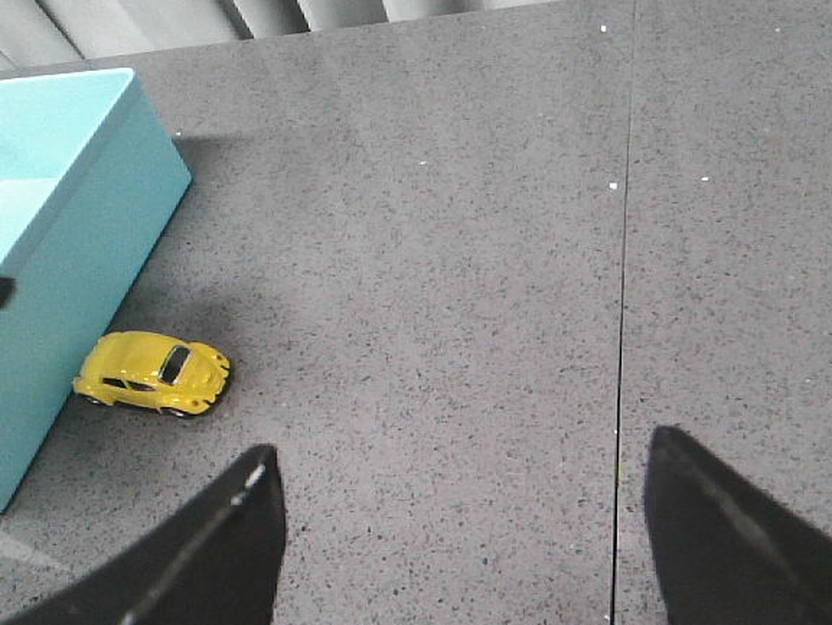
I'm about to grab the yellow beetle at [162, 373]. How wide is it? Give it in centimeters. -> About 4.5 centimeters across.
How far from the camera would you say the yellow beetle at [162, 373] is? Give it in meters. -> About 0.429 meters.
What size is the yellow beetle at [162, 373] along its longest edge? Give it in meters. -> It's about 0.093 meters long.
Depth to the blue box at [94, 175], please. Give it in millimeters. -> About 481 millimeters from the camera.
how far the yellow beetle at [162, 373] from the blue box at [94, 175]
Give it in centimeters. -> It comes to 15.3 centimeters.
